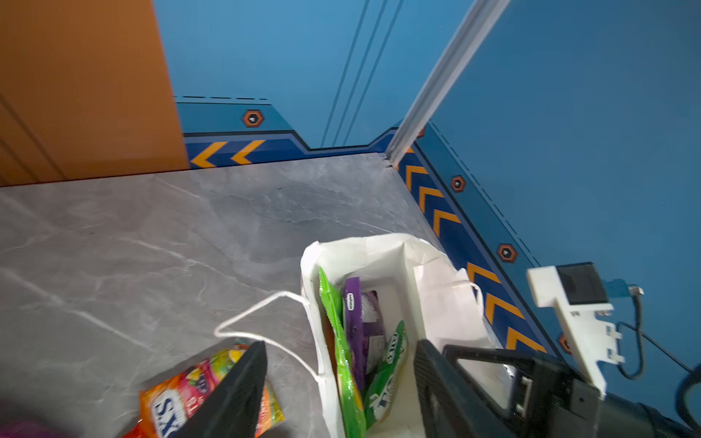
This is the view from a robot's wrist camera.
Is pixel (495,285) out past 1 meter from the camera? Answer in JSON.

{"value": false}

How far do you reckon pixel (109,238) is from pixel (391,375), in m? Answer in JSON.

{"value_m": 0.495}

Between pixel (489,424) and pixel (371,218), which is nearer the lens? Answer in JSON.

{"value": "pixel (489,424)"}

